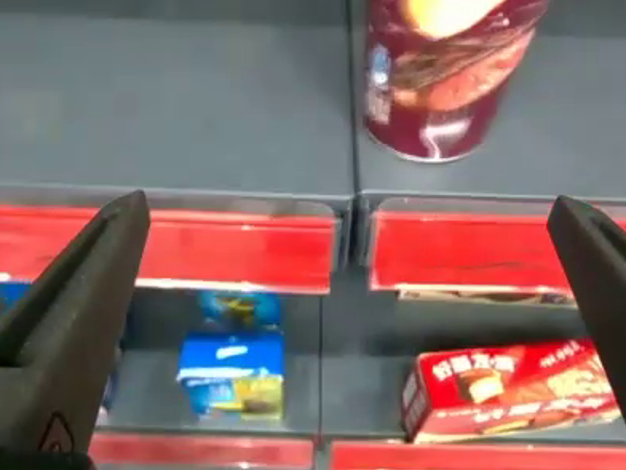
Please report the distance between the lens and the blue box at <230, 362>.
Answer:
approximately 48.9 centimeters
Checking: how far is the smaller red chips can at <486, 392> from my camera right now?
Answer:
approximately 49.4 centimeters
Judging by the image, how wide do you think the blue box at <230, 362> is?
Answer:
approximately 9.8 centimeters
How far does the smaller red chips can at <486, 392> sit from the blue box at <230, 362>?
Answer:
approximately 24.4 centimeters
